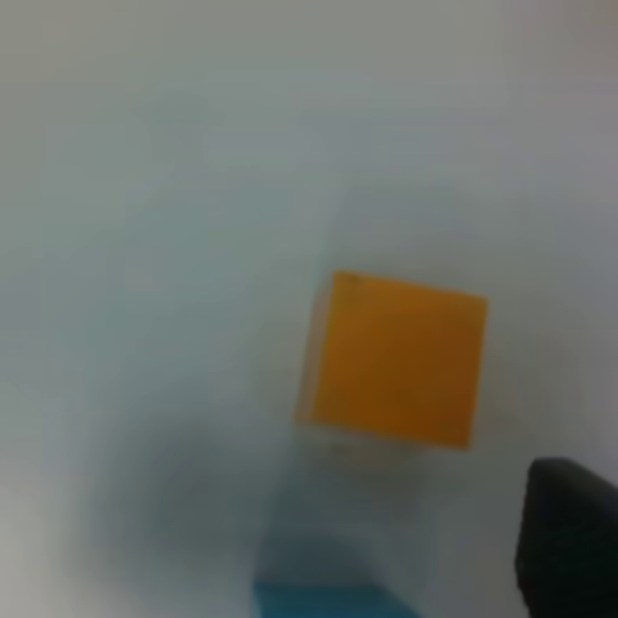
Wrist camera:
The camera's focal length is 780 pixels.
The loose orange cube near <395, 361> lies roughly 3.6 inches from the fingertips.
